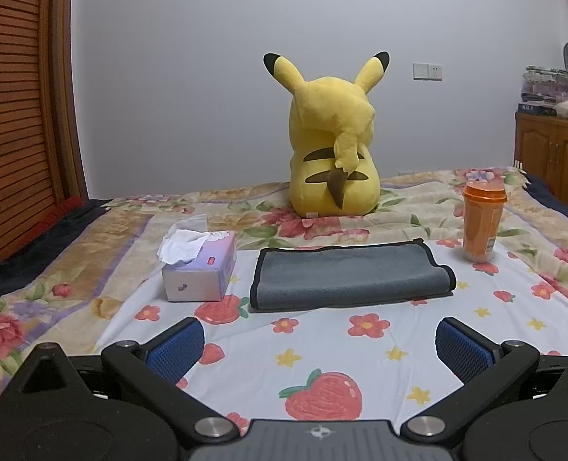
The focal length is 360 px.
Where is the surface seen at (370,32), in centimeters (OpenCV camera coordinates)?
(42.2, -103.1, 162.4)

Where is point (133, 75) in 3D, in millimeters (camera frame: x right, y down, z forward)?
(-825, -826, 1689)

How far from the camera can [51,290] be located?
55.4 cm

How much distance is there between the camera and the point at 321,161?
0.86 metres

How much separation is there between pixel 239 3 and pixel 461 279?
170.4cm

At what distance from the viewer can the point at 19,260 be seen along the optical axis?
0.61 metres

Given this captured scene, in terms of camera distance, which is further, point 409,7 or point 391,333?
point 409,7

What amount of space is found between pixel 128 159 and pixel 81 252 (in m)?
1.31

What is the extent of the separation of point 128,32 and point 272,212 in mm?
1455

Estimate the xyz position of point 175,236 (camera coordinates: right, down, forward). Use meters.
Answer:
(-0.179, 0.009, 0.575)

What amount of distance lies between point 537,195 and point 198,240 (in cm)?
102.5

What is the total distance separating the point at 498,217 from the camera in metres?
0.54

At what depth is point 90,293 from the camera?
22.68 inches

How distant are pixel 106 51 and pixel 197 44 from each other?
53.8 cm

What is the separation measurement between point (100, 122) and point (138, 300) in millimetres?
1650

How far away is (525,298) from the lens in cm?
44.4

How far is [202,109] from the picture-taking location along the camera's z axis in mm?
1768

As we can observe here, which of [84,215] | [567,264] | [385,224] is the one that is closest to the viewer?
[567,264]

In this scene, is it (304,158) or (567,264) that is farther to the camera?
(304,158)

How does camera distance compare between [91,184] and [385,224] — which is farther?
[91,184]

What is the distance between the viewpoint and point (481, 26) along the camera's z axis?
156.3 centimetres

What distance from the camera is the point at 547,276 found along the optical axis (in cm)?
52.1

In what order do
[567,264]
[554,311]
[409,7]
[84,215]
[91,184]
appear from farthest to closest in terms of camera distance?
[91,184], [409,7], [84,215], [567,264], [554,311]
